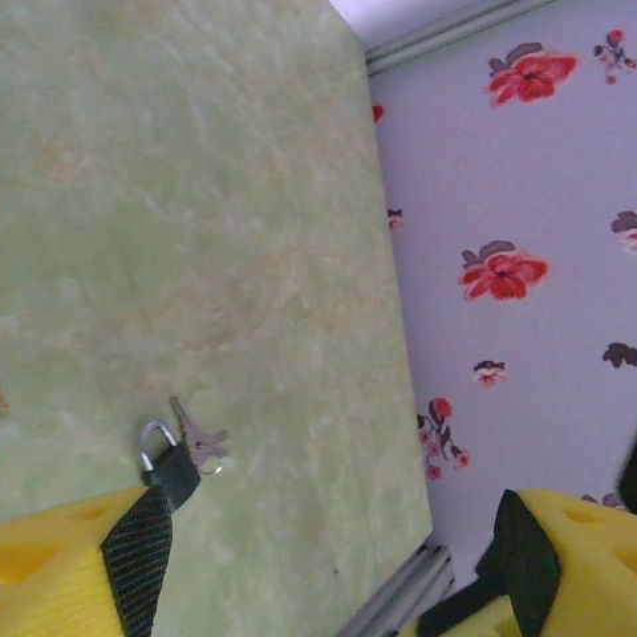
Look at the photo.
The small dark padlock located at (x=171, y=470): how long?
5 centimeters.
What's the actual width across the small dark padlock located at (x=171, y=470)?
3 centimeters.
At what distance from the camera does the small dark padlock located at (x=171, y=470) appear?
30 centimeters.
